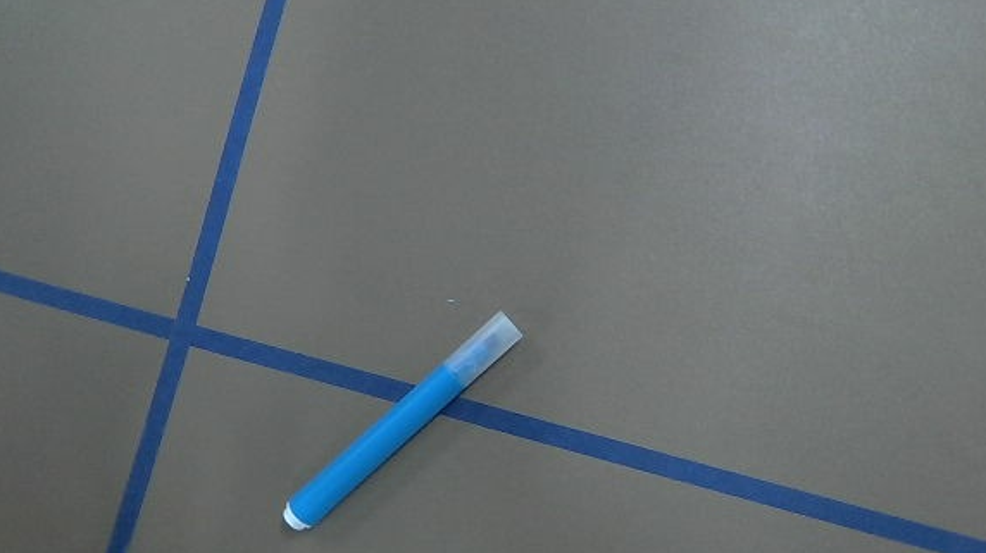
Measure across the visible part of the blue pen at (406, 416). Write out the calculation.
True size ~ 13.1 cm
Opposite edges: (288, 524), (510, 323)
Size in the image = sqrt((510 - 288)**2 + (524 - 323)**2) = 299 px
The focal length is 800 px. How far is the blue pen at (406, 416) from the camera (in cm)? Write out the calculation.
Depth = focal length * true size / size in the image = 800 * 13.1 / 299 = 35.1 cm
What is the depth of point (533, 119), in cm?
36.9
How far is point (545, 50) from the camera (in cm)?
37.2
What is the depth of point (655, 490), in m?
0.350
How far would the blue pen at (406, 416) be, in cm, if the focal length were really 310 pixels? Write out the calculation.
Depth = focal length * true size / size in the image = 310 * 13.1 / 299 = 13.6 cm
